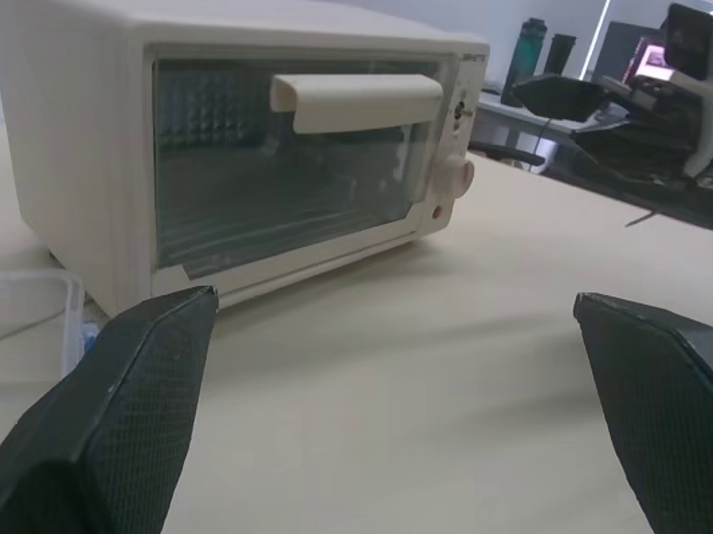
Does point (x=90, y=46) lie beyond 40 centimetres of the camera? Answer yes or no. No.
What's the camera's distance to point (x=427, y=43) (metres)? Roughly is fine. 0.36 metres.
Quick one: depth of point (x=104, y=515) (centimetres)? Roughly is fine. 6 centimetres.
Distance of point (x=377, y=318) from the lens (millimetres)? 374 millimetres.
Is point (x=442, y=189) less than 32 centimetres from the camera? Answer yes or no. No.
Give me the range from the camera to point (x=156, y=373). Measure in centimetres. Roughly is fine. 7 centimetres.
